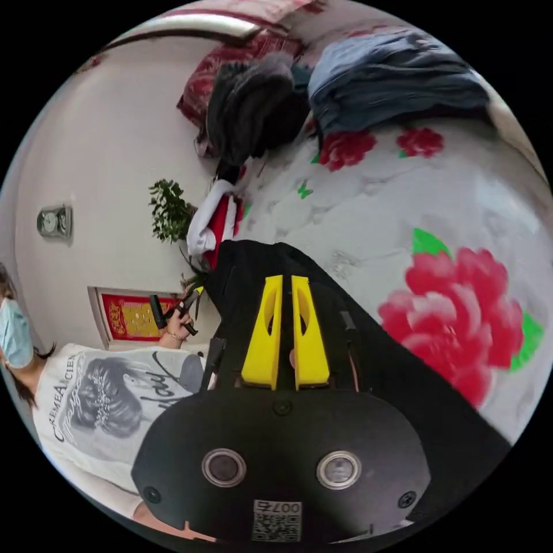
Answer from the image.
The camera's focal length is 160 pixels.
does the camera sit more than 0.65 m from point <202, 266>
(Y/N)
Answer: Y
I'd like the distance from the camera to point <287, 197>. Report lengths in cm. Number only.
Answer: 40.3
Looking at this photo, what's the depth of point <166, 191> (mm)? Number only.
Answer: 702
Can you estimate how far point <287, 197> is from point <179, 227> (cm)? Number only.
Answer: 69.4
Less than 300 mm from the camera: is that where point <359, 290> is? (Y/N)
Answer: Y
